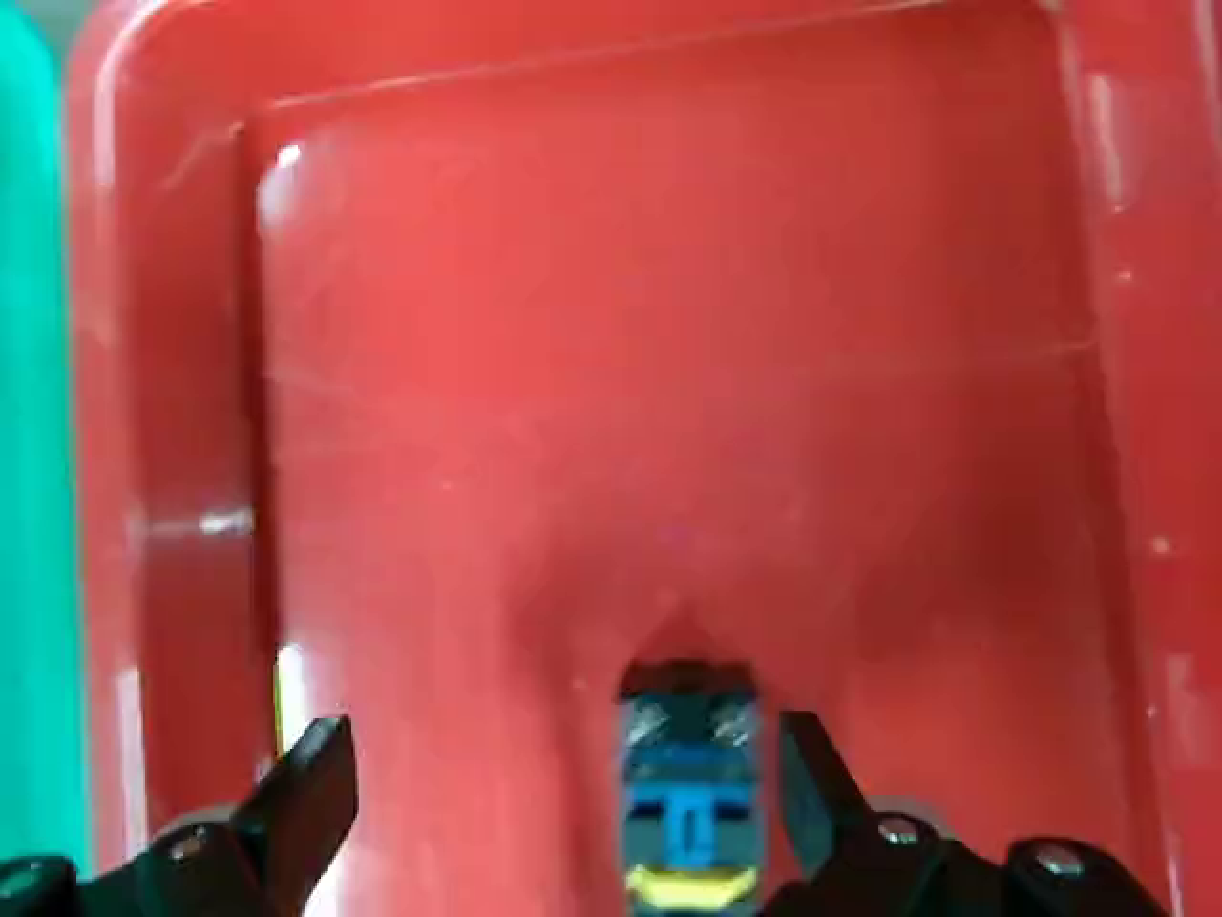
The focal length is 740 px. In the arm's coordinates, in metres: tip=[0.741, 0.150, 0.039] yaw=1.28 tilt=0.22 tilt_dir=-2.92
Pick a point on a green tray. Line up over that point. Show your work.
Green tray: pixel (44, 784)
Spot straight below the gripper: (591, 691)
Offset right in the picture ≈ -0.127 m
Offset up in the picture ≈ -0.018 m
Picture right, in the arm's axes = (cos(yaw), sin(yaw)) = (cos(1.28), sin(1.28)) = (0.287, 0.958)
Picture up, in the arm's axes = (-sin(yaw), cos(yaw)) = (-0.958, 0.287)
Move = offset right × picture right + offset up × picture up = -0.127 × (0.287, 0.958) + (-0.018) × (-0.958, 0.287) = (-0.019, -0.127) m
New position = tip + move = (0.741, 0.150) + (-0.019, -0.127) = (0.722, 0.023) m
Distance to move = √((-0.019)² + (-0.127)²) = 0.128 m
Lined up before the move (within 0.02 m)? 0.128 ≥ 0.02, so no
